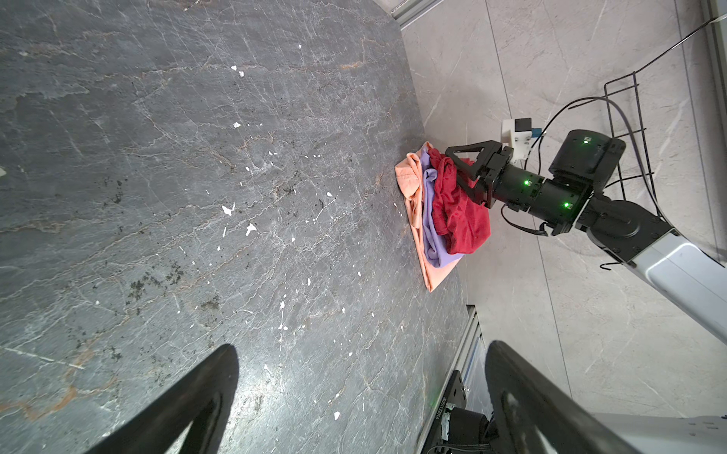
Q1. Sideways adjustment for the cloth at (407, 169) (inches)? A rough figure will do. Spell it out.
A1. Right three inches.

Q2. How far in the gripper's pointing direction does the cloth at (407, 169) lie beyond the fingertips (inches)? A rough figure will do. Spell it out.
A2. Fifteen inches.

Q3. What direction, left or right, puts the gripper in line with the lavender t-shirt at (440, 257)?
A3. Right.

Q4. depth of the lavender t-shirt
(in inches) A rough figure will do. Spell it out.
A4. Eighteen inches.

